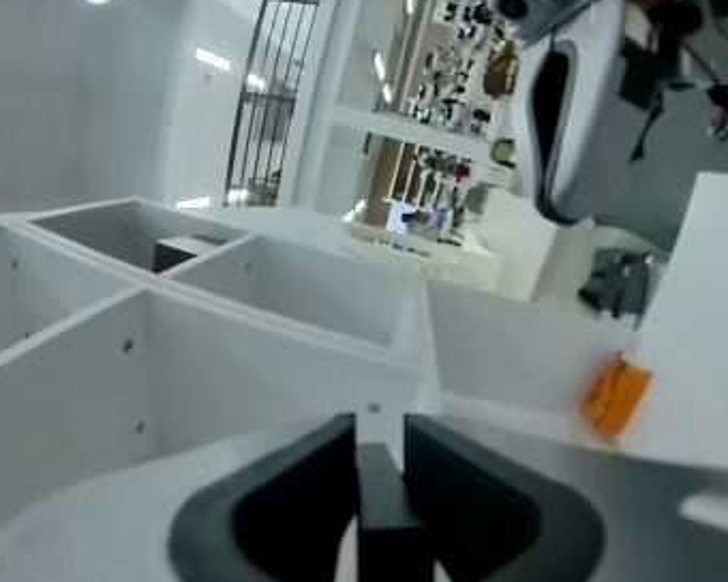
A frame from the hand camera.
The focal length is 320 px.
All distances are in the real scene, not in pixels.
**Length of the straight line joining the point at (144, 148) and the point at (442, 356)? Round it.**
It's about 4.0m.

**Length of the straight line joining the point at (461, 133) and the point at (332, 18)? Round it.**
It's about 2.0m.

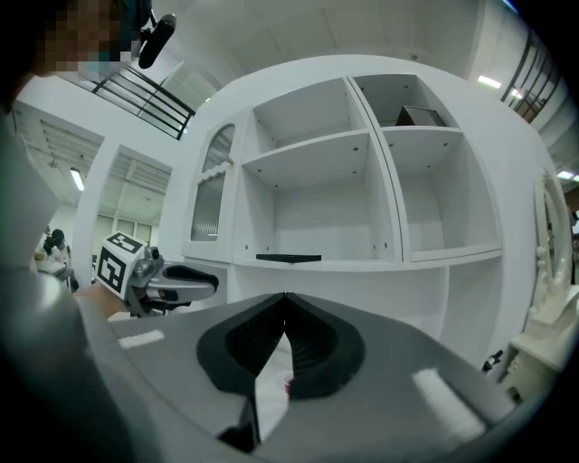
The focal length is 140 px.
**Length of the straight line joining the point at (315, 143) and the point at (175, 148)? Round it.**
It's about 2.2m.

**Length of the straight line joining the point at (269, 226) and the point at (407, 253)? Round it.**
It's about 0.5m.

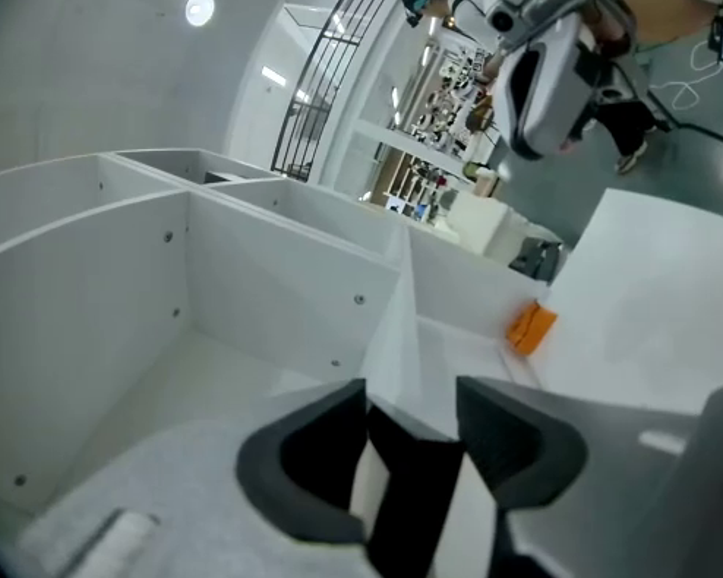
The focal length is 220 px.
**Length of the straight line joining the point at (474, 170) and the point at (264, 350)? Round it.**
It's about 3.7m.

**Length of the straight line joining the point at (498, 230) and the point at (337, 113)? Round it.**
It's about 3.2m.

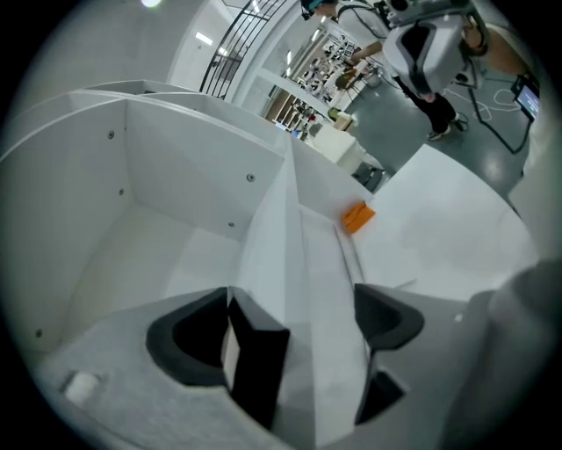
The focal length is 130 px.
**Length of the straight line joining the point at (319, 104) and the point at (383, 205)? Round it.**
It's about 3.5m.

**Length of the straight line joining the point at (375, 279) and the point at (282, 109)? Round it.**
It's about 5.8m.

